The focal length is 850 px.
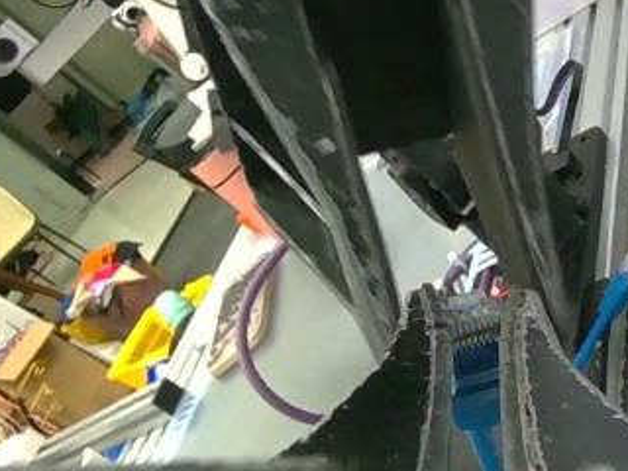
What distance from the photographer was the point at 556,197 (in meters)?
0.514

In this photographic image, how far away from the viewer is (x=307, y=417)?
2.122 ft

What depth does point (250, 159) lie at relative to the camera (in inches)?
8.29

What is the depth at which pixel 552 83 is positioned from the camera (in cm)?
69.8

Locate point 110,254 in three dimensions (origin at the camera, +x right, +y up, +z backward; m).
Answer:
(-0.895, -0.082, -4.163)

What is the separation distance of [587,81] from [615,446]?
0.622m

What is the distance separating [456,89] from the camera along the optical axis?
0.190 metres

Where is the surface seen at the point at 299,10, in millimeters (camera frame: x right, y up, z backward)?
(-2, 43, -163)

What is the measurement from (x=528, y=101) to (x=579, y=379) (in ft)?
0.270

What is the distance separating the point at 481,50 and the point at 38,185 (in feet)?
16.424

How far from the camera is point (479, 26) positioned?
0.164 m

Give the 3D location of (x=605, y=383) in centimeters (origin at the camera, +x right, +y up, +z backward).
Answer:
(15.3, -7.8, -42.8)

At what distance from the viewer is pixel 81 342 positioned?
387.5 cm

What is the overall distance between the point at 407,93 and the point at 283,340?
0.599m

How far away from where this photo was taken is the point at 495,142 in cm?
16.5

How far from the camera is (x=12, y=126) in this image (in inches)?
194.36

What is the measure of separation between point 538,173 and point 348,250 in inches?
1.60

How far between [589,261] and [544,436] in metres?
0.440
